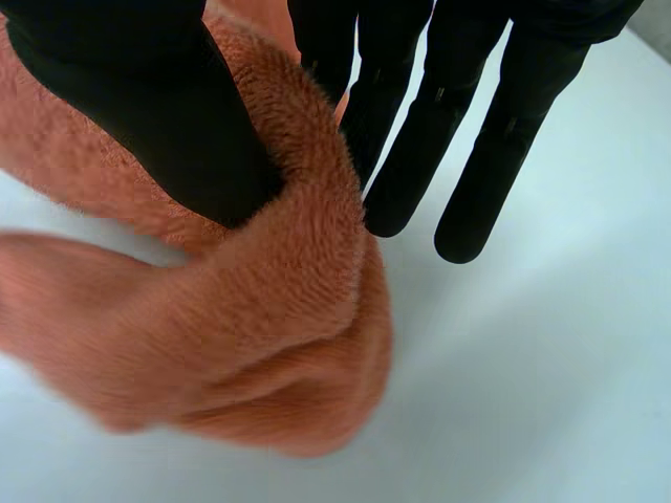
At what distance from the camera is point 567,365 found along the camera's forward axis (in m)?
0.22

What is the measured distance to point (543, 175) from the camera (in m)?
0.30

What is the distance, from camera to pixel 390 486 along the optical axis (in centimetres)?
17.5

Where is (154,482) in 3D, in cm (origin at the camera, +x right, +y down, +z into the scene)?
(-6.7, 8.9, 15.6)

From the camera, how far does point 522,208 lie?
27.4 centimetres

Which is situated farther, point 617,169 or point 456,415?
point 617,169

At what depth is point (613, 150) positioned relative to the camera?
13.06 inches

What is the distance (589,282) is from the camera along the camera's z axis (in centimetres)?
25.3

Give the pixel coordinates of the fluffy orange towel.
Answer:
[242, 326]

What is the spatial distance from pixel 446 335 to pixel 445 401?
3.3 centimetres

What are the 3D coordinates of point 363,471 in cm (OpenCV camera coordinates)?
(1.3, 9.5, 17.5)

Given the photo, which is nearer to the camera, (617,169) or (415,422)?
(415,422)

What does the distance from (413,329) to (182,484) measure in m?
0.12

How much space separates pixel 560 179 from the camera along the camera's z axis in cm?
30.0

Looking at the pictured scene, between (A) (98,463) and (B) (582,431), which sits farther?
(B) (582,431)

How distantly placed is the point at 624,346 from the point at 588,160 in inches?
6.03

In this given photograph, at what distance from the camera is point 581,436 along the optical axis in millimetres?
204

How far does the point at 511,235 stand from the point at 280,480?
19.1 cm
